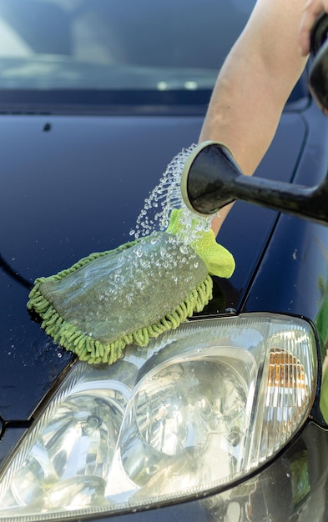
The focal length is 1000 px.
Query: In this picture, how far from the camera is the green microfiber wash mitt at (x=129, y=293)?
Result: 1195mm
